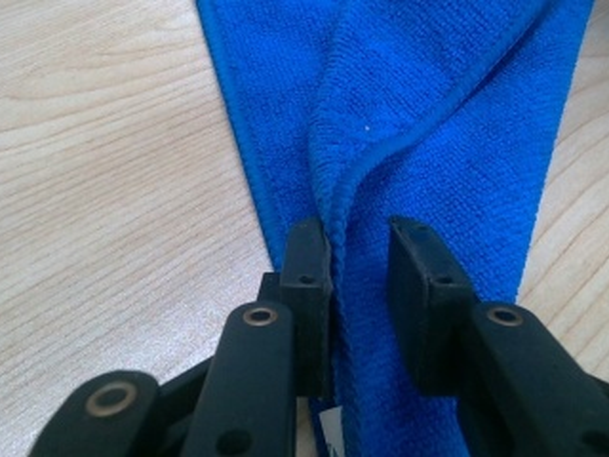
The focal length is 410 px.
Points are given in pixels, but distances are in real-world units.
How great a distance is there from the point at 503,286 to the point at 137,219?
99 mm

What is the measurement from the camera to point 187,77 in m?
0.14

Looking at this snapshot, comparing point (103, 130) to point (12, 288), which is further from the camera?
point (103, 130)

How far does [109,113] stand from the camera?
13.3 cm

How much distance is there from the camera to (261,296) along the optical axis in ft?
0.27

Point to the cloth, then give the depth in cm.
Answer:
(444, 122), 12.5 cm

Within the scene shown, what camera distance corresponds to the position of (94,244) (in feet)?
0.38

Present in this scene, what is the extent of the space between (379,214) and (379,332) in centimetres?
3.0

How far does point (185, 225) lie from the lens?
0.389ft

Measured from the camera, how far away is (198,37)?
149mm

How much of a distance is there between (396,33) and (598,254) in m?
0.10

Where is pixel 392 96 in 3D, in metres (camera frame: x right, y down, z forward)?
(0.027, -0.040, 0.126)

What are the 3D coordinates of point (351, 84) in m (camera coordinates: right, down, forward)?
(0.014, -0.043, 0.124)

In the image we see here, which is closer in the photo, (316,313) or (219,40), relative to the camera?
(316,313)

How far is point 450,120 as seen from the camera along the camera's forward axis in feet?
0.41

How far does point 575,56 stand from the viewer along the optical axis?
0.14 m

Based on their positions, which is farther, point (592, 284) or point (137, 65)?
point (137, 65)

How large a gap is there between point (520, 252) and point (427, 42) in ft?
0.25
